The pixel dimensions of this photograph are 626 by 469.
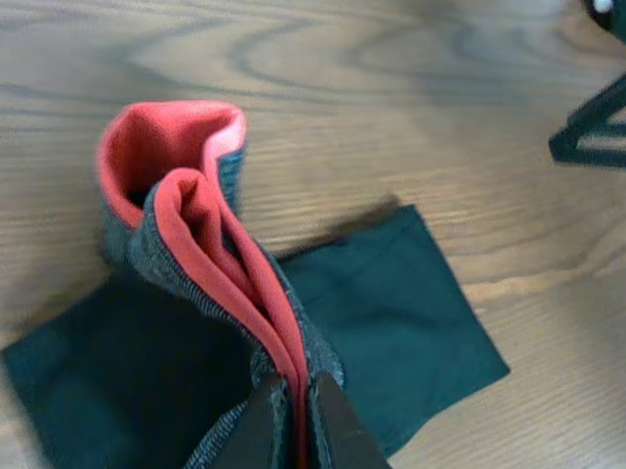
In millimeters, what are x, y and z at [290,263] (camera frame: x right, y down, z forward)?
(-16, 20, 302)

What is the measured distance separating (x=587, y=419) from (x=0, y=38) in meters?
0.53

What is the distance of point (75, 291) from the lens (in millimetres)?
263

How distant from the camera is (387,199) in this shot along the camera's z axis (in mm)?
369

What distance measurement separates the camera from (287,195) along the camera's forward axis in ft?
1.10

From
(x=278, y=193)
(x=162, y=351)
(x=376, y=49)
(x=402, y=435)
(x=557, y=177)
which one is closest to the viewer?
(x=162, y=351)

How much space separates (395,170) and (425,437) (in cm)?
21.0

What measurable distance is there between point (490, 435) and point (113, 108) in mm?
367

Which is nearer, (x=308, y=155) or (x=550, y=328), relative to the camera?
(x=308, y=155)

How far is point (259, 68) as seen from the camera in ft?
1.20

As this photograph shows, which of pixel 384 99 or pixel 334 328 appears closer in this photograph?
pixel 334 328

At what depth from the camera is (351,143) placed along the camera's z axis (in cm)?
37.4

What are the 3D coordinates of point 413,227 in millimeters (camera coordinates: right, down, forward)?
(77, -5, 345)

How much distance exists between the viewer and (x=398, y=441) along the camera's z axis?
28.7cm

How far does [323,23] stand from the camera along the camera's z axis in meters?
0.41

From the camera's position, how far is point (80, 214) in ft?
0.91

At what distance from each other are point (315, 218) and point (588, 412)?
0.28 metres

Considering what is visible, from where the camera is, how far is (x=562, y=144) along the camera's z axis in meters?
0.24

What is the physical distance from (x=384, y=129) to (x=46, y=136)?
26.2 centimetres

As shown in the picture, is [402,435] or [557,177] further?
[557,177]

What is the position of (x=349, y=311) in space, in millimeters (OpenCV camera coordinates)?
(24, 53, 300)

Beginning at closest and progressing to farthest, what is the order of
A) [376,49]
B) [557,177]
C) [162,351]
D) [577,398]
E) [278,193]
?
1. [162,351]
2. [278,193]
3. [577,398]
4. [376,49]
5. [557,177]

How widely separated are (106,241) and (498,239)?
1.051ft
